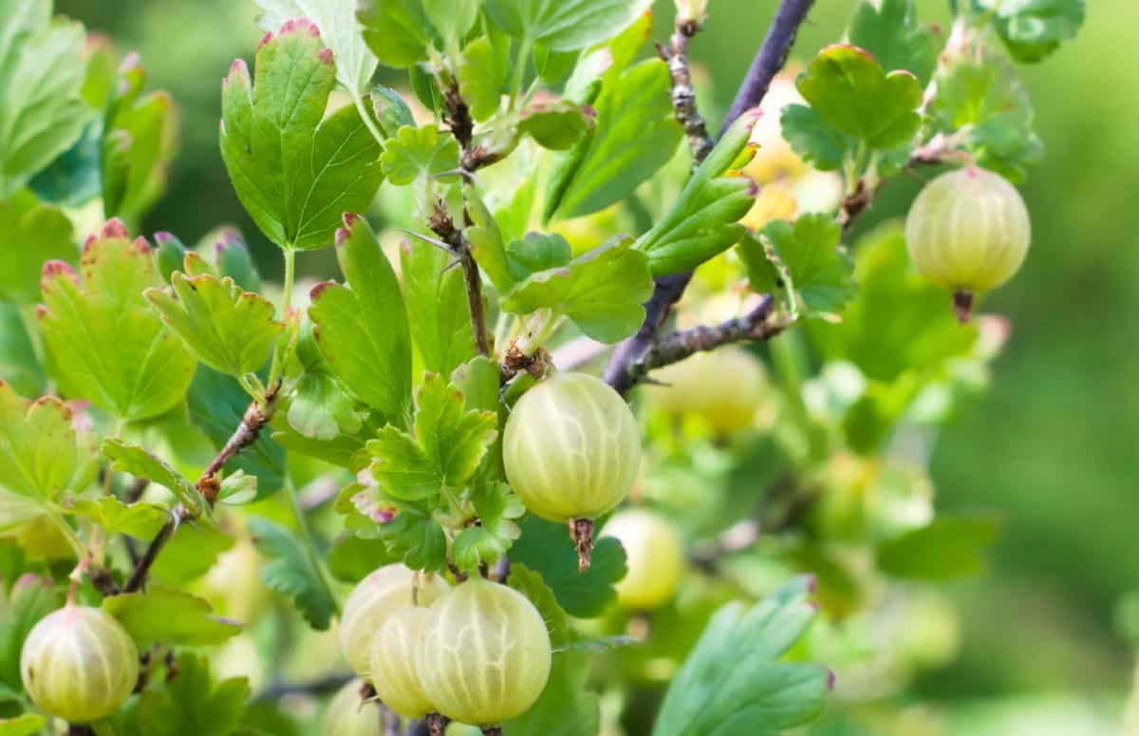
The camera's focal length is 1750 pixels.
the green leaf at (296, 142) overall length (cm)	2.8
depth to the gooseberry at (570, 450) (cm)	20.8
the branch at (207, 481) est. width (cm)	0.3
object length the gooseberry at (570, 450) (cm)	2.3
the gooseberry at (570, 450) grasp width (cm)	1.7
grip width for the green leaf at (296, 142) (cm)	1.9
